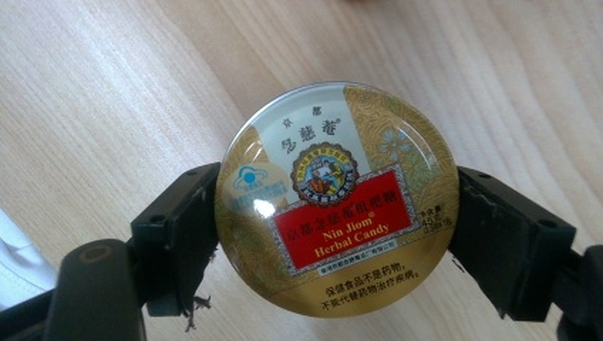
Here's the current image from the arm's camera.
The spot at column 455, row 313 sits 165 millimetres from the camera.
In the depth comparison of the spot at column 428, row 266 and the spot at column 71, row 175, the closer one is the spot at column 428, row 266.
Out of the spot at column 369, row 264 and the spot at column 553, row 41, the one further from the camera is the spot at column 553, row 41.
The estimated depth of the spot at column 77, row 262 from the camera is 61 millimetres.
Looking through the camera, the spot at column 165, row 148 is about 142 millimetres away.
